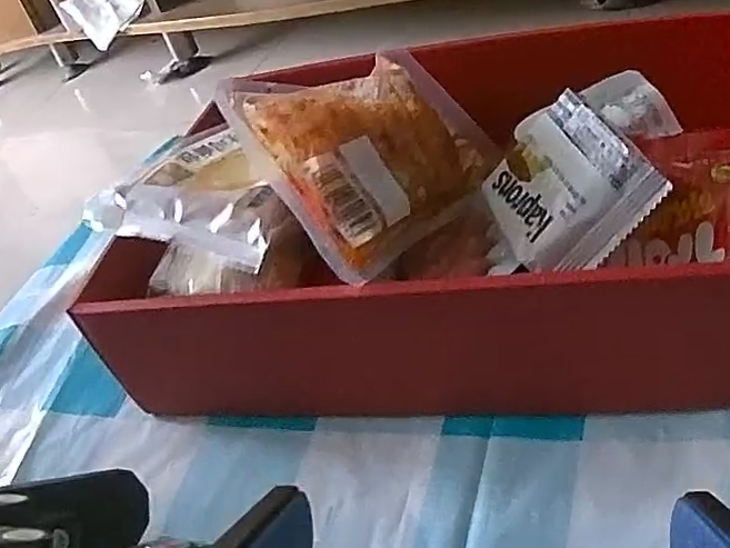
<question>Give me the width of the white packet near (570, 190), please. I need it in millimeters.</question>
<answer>About 56 millimeters</answer>
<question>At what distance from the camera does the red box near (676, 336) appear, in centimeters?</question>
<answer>About 26.4 centimeters</answer>
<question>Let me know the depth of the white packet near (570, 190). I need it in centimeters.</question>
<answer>About 28.8 centimeters</answer>
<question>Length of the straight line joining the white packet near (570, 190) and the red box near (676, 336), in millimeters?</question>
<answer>About 64 millimeters</answer>
